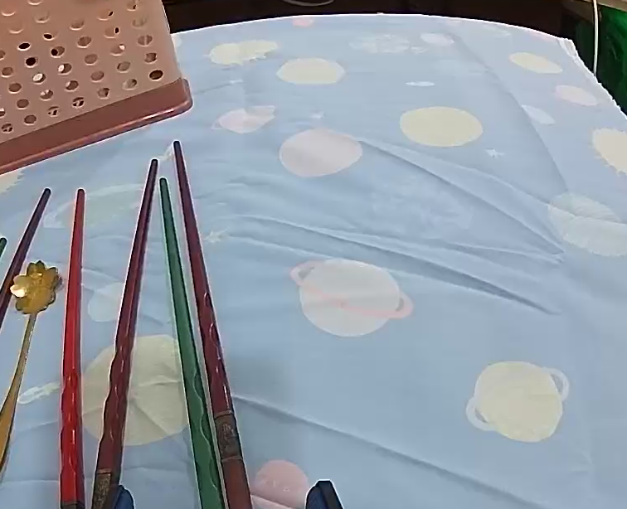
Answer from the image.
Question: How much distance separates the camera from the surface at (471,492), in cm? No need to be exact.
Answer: Around 15cm

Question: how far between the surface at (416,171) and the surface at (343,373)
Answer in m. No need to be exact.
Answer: Around 0.14m

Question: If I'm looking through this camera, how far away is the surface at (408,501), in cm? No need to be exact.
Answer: Around 15cm

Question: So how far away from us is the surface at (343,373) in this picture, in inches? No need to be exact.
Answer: Around 7in

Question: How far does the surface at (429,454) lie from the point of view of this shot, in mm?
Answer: Around 163mm

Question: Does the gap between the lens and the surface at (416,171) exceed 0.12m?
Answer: Yep

